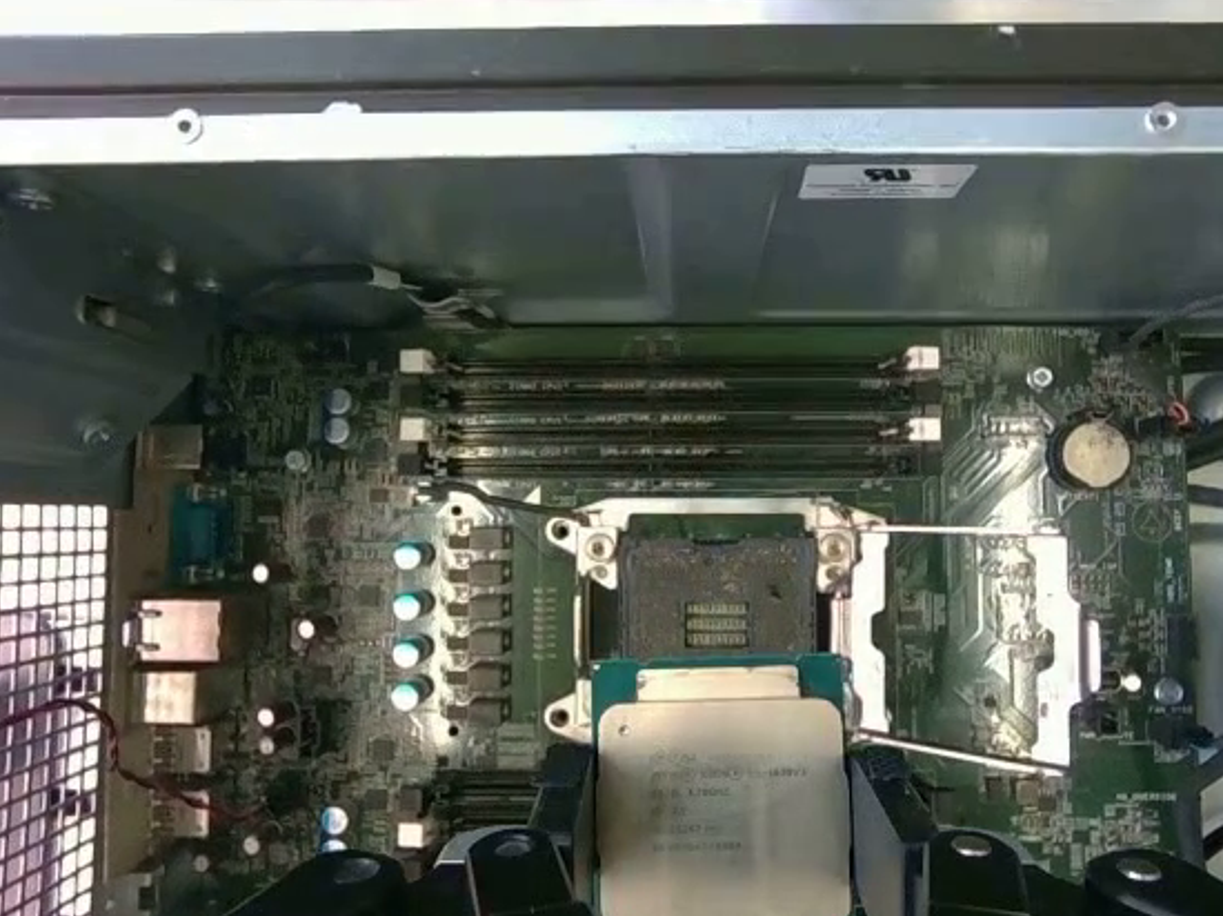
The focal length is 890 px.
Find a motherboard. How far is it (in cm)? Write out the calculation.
Location: (428, 523)
Edge pixels: (138, 612), (1187, 595)
Span in the image = √((1187 - 138)² + (612 - 595)²) = 1049 px
Actual span ≈ 30.2 cm
Depth = focal length × actual span / span in the image = 890 × 30.2 / 1049 = 25.6 cm
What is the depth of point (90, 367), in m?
0.193
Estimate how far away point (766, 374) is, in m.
0.269
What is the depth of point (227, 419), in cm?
27.3
